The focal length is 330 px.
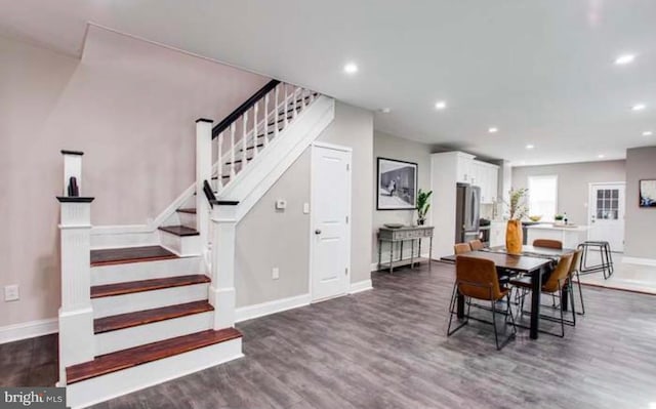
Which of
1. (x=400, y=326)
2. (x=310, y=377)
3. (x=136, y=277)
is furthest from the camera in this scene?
(x=400, y=326)

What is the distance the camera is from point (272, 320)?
3.57m

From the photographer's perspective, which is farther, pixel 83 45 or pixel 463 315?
pixel 463 315

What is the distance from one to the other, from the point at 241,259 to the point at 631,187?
28.7ft

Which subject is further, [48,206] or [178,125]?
[178,125]

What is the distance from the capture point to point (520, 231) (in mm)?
3840

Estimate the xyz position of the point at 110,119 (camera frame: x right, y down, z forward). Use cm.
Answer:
(-236, -92, 353)

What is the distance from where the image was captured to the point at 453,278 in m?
5.64

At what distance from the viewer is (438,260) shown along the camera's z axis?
23.9 ft

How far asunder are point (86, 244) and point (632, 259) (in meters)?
10.0

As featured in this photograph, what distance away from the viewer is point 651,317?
12.7 feet

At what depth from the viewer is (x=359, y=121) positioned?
4711 millimetres

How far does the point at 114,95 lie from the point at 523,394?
15.2 feet

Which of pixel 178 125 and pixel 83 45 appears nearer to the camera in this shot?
pixel 83 45

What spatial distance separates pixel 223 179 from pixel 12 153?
75.5 inches

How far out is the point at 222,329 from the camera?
111 inches

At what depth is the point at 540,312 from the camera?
4.02 m

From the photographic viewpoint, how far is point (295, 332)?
3.27 m

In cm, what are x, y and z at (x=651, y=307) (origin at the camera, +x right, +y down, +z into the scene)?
(424, 134, 427)

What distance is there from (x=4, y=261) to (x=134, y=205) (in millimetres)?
1176

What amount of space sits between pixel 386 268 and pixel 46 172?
516 cm

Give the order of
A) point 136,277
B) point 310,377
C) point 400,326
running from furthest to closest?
point 400,326 > point 136,277 > point 310,377

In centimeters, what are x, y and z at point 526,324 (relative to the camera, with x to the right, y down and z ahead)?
(221, 133, 362)
